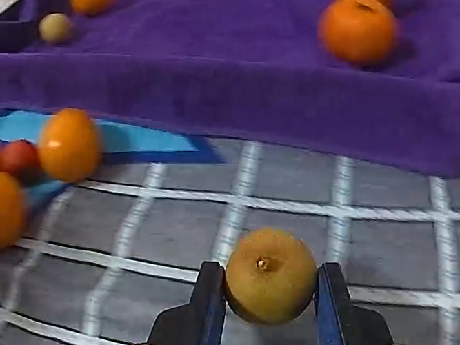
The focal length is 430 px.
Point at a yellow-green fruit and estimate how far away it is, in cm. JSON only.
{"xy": [270, 277], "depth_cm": 10.8}
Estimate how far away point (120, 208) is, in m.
0.18
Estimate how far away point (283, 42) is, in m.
0.26
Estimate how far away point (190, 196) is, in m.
0.18
